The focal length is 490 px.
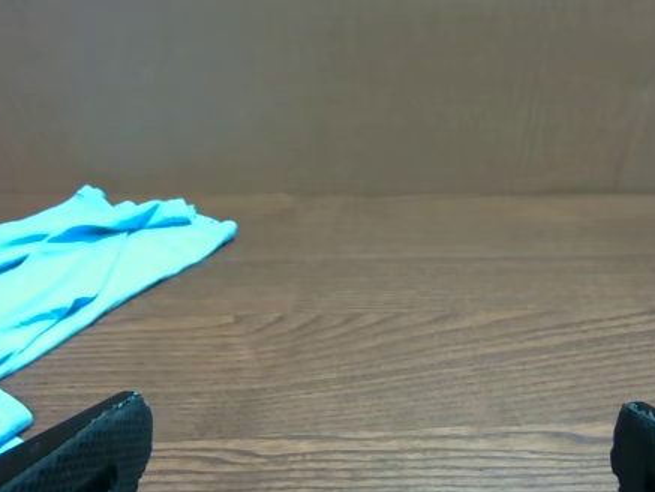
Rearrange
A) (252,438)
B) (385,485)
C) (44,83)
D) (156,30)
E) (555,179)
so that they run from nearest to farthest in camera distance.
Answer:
(385,485) < (252,438) < (156,30) < (44,83) < (555,179)

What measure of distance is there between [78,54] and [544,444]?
0.572 m

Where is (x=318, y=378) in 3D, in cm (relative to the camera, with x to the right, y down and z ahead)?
(-0.5, 9.3, 34.3)

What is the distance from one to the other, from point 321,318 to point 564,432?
19.8cm

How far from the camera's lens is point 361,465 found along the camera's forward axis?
0.280 meters

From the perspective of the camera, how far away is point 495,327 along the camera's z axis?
382mm

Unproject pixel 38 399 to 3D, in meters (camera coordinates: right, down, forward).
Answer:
(-0.186, 0.100, 0.338)

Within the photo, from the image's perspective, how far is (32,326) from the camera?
39.2cm

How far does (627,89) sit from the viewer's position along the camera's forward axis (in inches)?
21.56

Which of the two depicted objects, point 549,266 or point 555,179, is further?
point 555,179

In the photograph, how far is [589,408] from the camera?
305mm

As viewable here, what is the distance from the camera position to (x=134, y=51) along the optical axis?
21.25 inches

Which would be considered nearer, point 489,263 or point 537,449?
point 537,449

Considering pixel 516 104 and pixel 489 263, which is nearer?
pixel 489 263

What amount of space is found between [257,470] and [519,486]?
14.9cm

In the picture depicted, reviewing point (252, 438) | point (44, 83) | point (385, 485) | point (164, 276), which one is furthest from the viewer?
point (44, 83)

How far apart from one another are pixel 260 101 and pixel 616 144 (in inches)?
17.63

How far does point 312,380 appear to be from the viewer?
0.342m

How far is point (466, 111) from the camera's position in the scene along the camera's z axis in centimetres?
56.4

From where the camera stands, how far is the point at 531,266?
0.463 metres

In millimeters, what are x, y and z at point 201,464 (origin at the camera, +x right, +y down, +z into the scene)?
(-71, 125, 288)

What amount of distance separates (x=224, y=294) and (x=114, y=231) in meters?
0.160

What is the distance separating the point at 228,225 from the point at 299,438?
0.923ft
